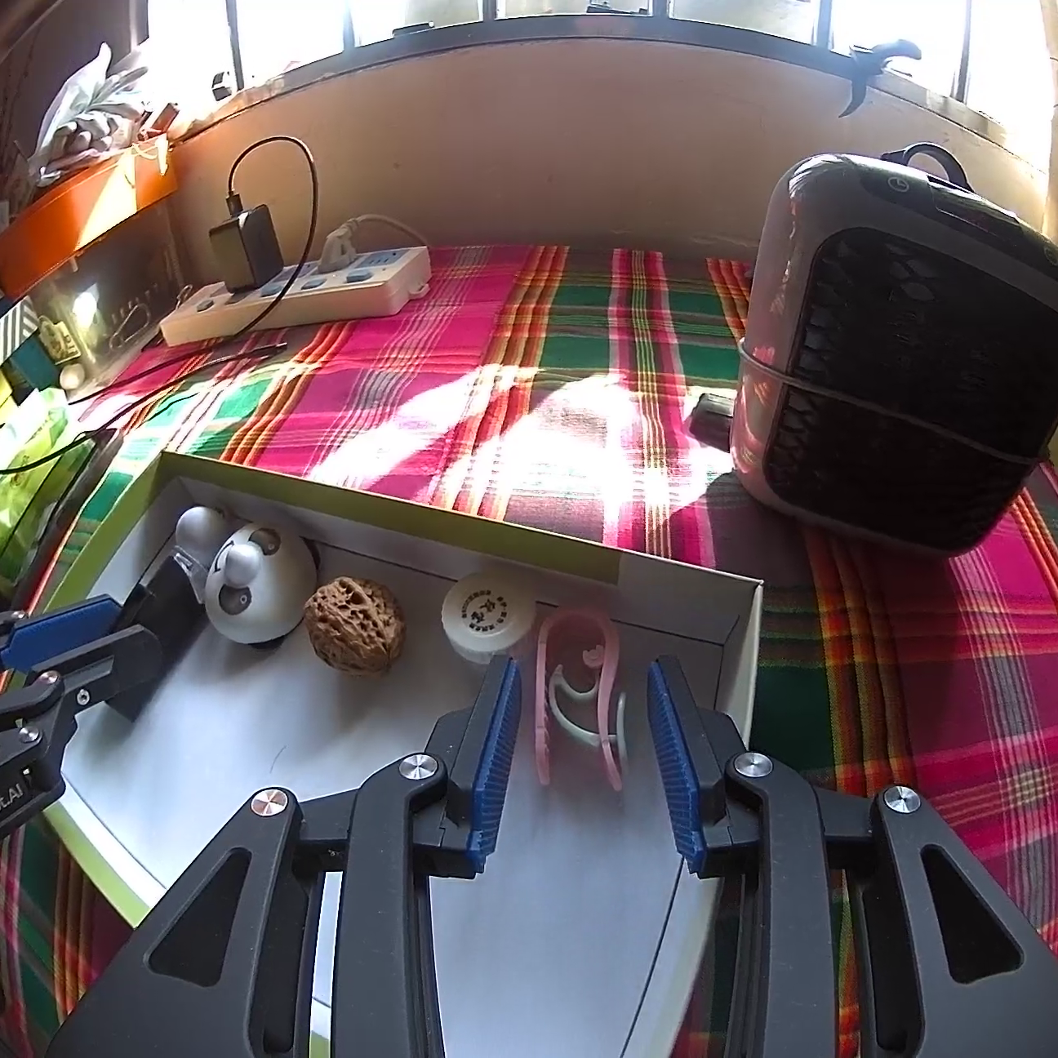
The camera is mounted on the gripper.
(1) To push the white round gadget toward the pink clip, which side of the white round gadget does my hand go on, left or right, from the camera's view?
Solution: left
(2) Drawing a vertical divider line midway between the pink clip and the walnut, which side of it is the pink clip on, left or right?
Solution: right
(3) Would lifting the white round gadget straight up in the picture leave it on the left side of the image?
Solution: yes
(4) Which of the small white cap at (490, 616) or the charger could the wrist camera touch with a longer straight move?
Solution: the charger
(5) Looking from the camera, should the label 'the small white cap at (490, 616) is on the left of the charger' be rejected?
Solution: yes
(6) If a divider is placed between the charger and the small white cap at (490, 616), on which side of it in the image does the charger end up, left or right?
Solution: left
